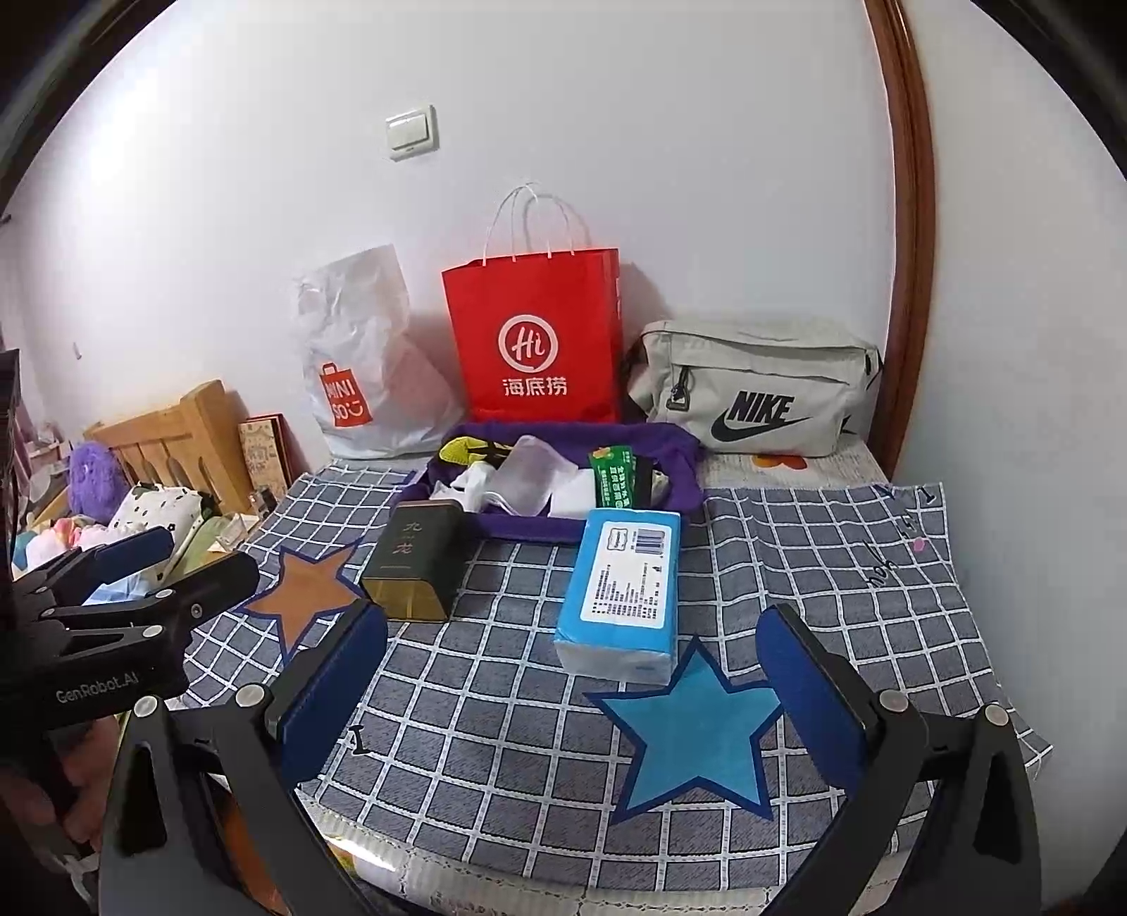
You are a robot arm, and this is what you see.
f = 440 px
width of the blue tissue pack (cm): 8.9
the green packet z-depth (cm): 52.3
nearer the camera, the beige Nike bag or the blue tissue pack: blue tissue pack
